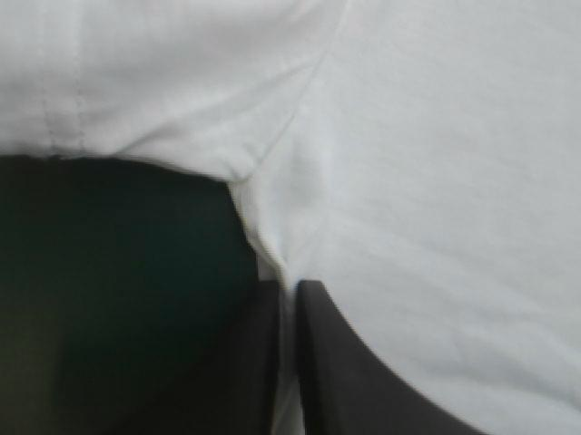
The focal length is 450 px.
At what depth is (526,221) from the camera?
0.139 m

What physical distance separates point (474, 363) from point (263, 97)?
9.8cm

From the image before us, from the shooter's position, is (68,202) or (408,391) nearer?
(408,391)

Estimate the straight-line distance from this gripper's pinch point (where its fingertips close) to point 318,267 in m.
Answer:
0.014

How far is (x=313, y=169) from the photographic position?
0.128 m

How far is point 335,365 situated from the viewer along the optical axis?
0.077m

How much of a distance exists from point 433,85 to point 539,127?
3.6cm

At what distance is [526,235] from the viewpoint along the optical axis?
139mm

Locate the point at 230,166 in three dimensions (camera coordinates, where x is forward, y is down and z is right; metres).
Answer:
(0.121, -0.008, -0.015)

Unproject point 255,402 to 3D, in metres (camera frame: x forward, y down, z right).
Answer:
(0.066, 0.030, -0.005)

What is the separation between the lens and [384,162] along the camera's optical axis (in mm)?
135

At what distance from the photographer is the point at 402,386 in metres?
0.071

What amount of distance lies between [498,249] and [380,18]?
8.0cm

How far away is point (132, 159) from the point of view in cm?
11.9

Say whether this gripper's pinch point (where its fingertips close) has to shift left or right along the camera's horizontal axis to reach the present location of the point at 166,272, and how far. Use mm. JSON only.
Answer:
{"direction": "left", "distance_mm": 33}

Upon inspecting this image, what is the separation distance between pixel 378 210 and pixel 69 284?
86 millimetres

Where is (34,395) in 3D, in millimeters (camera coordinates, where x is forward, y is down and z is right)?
(113, 50, -62)

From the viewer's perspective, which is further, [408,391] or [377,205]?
[377,205]

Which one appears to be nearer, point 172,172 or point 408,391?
point 408,391

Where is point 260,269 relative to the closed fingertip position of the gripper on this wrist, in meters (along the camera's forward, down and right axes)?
(0.002, -0.011, -0.009)

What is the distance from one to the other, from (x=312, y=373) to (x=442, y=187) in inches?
3.02

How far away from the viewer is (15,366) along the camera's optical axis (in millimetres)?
113

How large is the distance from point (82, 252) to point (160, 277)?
0.021m

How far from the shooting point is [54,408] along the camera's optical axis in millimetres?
113
